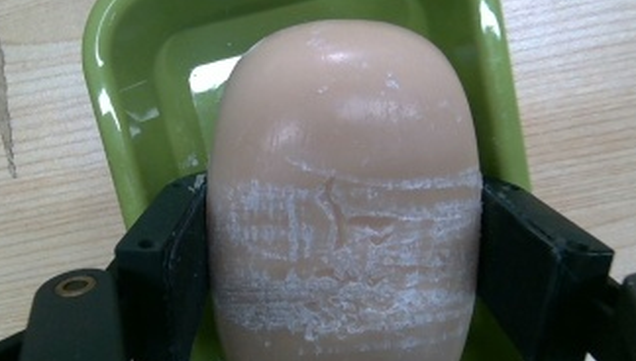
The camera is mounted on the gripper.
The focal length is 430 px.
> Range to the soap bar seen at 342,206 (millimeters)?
71 millimeters.
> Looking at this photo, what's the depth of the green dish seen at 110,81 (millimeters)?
89 millimeters.
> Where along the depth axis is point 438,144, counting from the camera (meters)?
0.075 meters.
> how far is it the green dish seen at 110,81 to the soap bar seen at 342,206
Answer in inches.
2.3 inches.
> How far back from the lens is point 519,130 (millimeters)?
96 millimeters.
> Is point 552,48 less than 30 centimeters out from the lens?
Yes.
